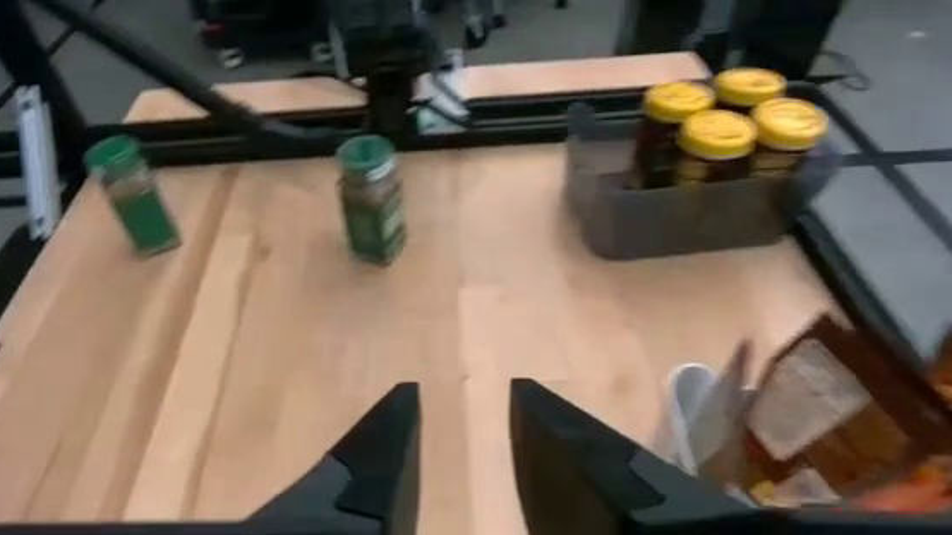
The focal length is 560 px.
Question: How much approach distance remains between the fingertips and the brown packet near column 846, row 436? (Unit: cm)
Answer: Something like 14.4 cm.

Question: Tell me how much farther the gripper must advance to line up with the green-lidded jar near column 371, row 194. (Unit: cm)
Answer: The green-lidded jar near column 371, row 194 is 35.9 cm ahead.

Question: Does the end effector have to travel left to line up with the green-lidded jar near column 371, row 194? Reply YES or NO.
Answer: YES.

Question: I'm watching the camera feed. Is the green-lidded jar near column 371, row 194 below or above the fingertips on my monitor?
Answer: The green-lidded jar near column 371, row 194 appears above the fingertips in the picture.

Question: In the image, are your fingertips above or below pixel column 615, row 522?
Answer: The fingertips appear above pixel column 615, row 522 in the image.

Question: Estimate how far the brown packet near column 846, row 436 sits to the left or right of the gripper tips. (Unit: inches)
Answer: Around 8.4 in right.

